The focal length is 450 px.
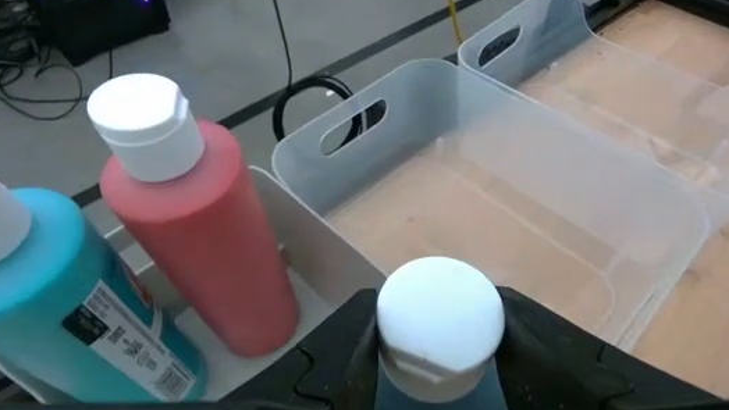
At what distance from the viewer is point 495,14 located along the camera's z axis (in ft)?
7.016

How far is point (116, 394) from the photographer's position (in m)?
0.193

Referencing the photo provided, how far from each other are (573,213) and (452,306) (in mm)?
237

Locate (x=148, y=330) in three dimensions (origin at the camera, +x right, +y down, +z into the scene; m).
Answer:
(-0.090, 0.052, 0.189)

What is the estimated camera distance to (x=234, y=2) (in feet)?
7.547

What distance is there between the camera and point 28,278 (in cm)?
13.8

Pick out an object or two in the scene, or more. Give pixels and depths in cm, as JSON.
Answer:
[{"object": "blue bottle", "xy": [38, 303], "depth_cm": 13.9}, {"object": "white cap", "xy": [441, 310], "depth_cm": 9.4}, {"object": "red bottle", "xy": [198, 234], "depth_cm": 16.0}]

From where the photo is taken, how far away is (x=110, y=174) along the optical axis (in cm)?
16.0

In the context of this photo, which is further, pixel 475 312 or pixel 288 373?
pixel 475 312

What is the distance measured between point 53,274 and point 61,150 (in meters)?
1.813

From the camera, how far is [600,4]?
45.9cm

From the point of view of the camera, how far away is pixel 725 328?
0.254 metres

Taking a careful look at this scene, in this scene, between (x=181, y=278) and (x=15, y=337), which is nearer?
(x=15, y=337)

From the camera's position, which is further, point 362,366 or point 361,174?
point 361,174

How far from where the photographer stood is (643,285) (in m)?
0.275

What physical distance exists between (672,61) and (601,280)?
10.84 inches

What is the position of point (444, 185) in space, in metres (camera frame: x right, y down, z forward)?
(0.060, -0.014, 0.333)

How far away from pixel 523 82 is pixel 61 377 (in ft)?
1.257
